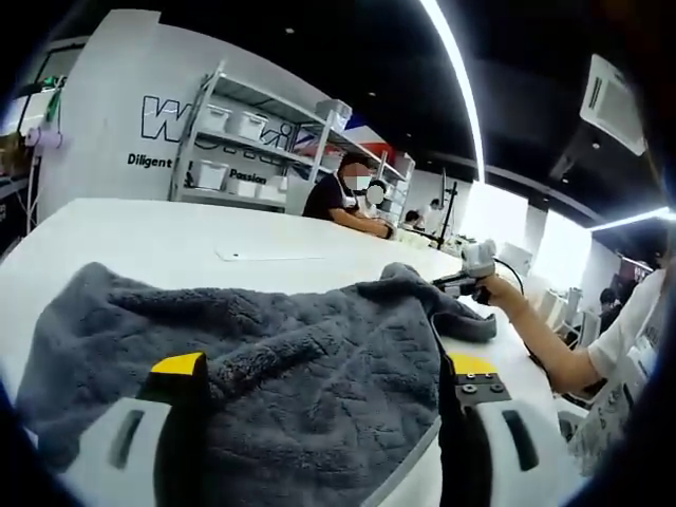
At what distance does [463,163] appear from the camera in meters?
4.56

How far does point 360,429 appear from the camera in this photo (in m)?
0.11

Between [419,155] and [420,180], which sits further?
[420,180]

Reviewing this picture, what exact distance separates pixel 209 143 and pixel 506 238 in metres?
6.84

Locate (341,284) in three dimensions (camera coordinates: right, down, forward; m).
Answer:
(0.019, 0.051, 0.395)

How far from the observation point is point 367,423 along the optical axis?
4.64 inches

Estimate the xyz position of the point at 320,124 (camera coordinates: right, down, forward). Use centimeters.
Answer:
(-13.0, -169.0, 251.0)

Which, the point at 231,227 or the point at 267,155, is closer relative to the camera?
the point at 231,227

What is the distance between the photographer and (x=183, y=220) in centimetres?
50.1

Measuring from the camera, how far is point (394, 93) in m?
2.67

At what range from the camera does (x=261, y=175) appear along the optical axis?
2745mm

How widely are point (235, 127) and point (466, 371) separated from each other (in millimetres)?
2263

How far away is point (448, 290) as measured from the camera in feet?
1.30

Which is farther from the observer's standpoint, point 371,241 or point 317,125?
point 317,125

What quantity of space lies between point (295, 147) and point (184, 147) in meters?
1.61

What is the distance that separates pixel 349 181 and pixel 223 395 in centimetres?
153.1

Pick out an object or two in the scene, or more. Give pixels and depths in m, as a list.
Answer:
- towel (264, 370): 0.139 m

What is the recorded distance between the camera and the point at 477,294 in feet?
1.27
